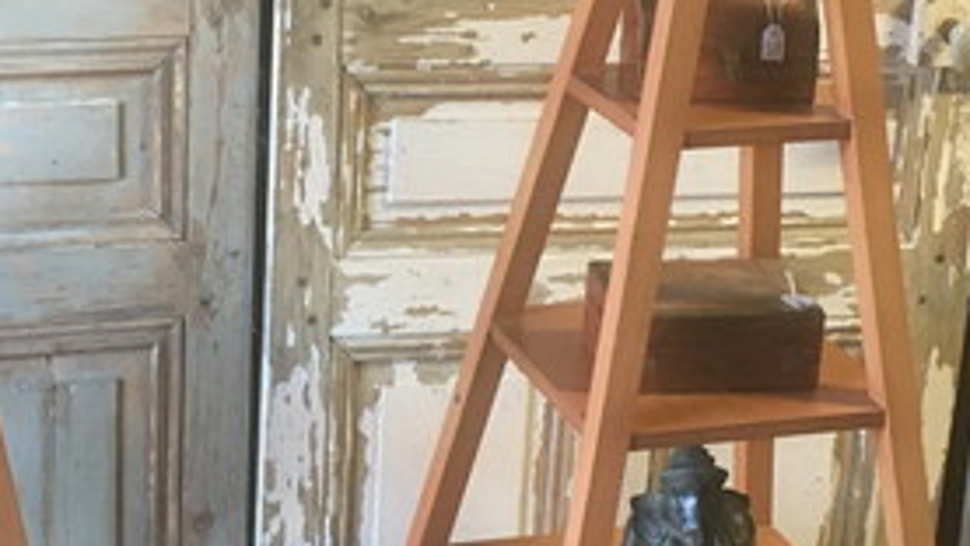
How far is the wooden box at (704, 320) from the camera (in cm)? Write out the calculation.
Endpoints: (585, 327), (825, 327)
Real span ≈ 22.3 cm
Span in the image = 825 - 585 = 240 px
Focal length ≈ 2030 px
Depth = focal length * real span / span in the image = 2030 * 22.3 / 240 = 188.6 cm
